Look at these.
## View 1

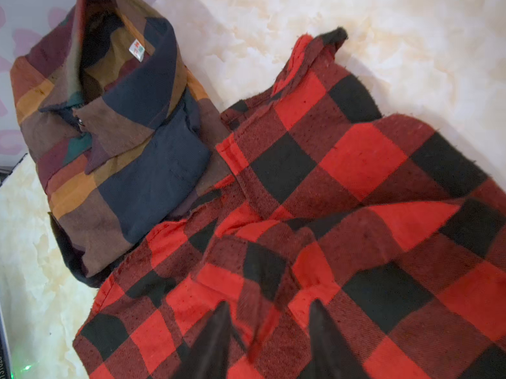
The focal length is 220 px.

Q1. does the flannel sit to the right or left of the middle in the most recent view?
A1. left

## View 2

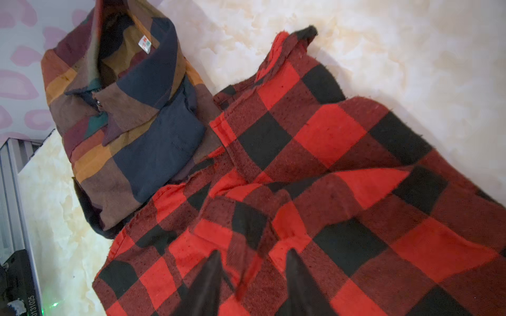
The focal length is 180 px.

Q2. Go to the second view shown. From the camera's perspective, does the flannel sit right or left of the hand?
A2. left

